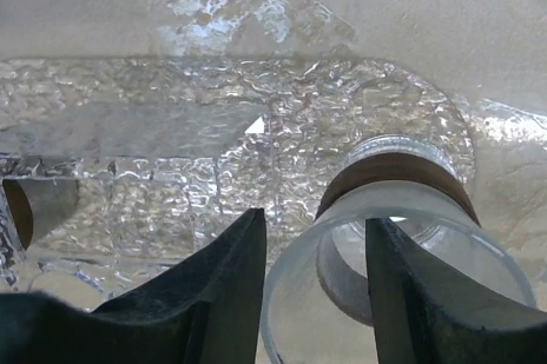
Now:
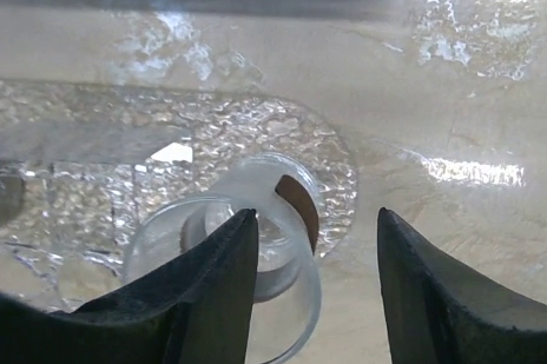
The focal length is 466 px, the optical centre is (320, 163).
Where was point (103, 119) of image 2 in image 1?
[161, 98]
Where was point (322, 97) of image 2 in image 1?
[430, 54]
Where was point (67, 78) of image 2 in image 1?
[116, 51]
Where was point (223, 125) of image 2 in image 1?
[307, 97]
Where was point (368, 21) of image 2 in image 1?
out of view
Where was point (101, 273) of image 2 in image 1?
hidden
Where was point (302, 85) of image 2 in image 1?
[405, 41]
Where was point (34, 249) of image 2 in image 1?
[99, 265]
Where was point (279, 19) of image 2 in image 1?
out of view
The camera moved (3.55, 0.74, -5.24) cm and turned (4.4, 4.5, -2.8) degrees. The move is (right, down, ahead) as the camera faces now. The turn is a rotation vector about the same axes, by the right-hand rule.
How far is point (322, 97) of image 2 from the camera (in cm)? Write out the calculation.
Match in image 1: (430, 54)
Lens distortion: small
Corrected for the turn = (430, 54) rotated by (-4.4, -4.5, 2.8) degrees = (395, 97)
Shift in x = 395 - 322 = 73 px
Pixels from centre = 395 - 320 = 75 px
Depth = (focal length × move right - pixels from centre × move ahead) / shift = (466 × 3.55 - 75 × (-5.24)) / 73 = (1654.3 - (-393)) / 73 = 2047.3 / 73 = 28.0 cm
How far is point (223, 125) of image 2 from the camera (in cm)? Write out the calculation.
Match in image 1: (307, 97)
Lens distortion: small
Corrected for the turn = (307, 97) rotated by (-4.4, -4.5, 2.8) degrees = (273, 132)
Shift in x = 273 - 223 = 50 px
Pixels from centre = 273 - 320 = -47 px
Depth = (focal length × move right - pixels from centre × move ahead) / shift = (466 × 3.55 - (-47) × (-5.24)) / 50 = (1654.3 - 246.28) / 50 = 1408.02 / 50 = 28.2 cm
